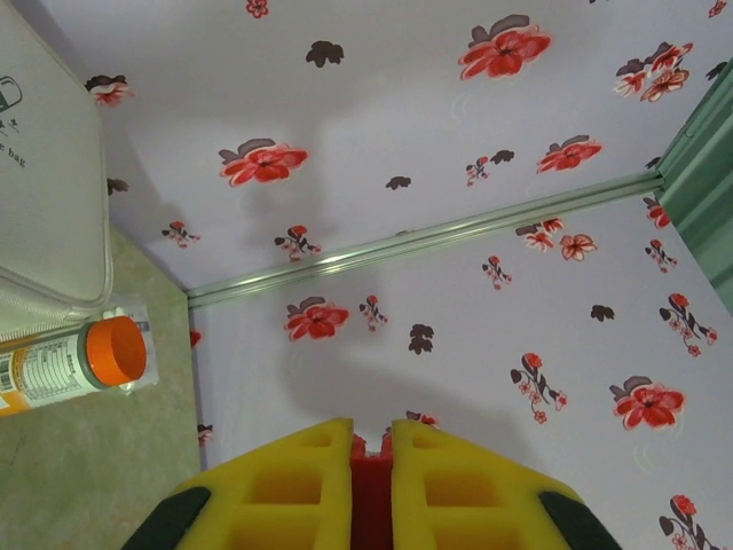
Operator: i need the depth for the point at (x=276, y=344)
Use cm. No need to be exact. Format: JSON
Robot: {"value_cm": 82}
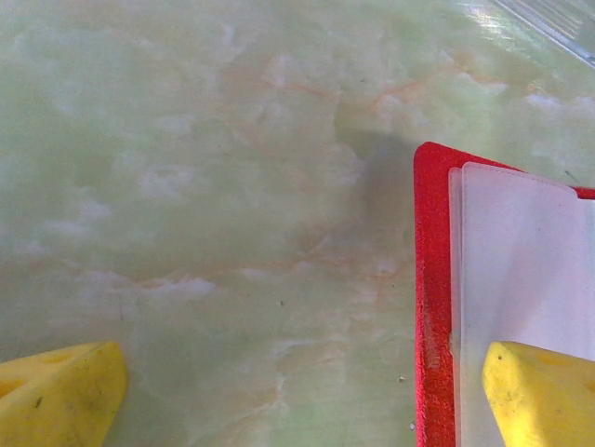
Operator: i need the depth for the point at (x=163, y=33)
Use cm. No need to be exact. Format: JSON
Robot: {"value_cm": 11}
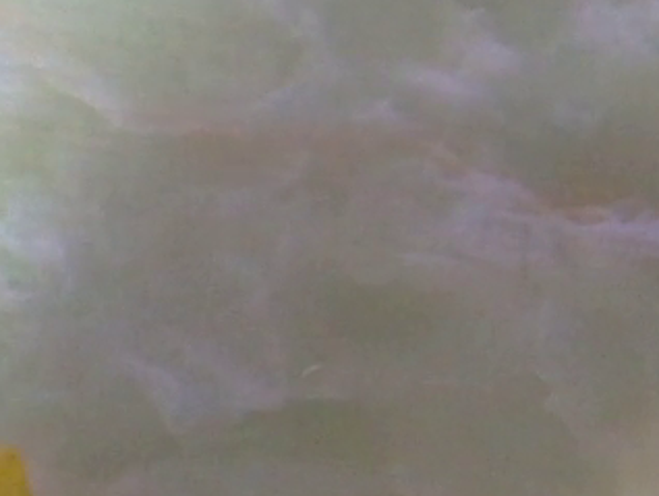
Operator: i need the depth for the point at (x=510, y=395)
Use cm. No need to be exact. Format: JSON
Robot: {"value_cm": 11}
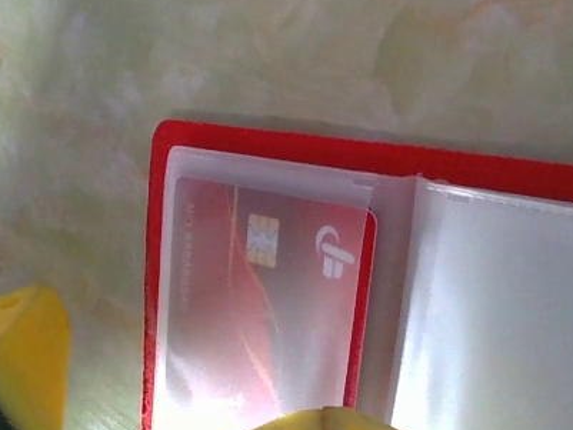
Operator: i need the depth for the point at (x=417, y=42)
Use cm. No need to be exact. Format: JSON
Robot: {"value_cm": 11}
